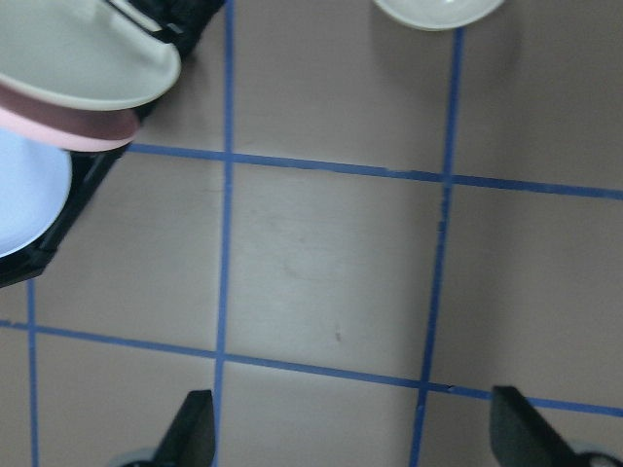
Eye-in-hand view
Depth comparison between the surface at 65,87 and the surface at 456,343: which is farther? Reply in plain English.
Comparing how far the surface at 65,87 and the surface at 456,343 are from the camera, the farther is the surface at 456,343.
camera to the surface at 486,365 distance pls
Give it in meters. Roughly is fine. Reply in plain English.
Along the camera's viewing axis, the surface at 486,365 is 0.51 m out.
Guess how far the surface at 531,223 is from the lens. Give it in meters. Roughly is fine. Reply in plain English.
The surface at 531,223 appears at a camera distance of 0.48 m.
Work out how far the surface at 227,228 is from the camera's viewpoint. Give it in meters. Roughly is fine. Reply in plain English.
The distance from the camera to the surface at 227,228 is 0.52 m.
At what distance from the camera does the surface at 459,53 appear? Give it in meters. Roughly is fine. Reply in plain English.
The distance between the lens and the surface at 459,53 is 0.47 m.
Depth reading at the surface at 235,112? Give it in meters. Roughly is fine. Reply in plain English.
The depth of the surface at 235,112 is 0.50 m.
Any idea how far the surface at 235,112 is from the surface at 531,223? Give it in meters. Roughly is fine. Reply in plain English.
distance from the surface at 235,112 to the surface at 531,223 is roughly 0.34 m
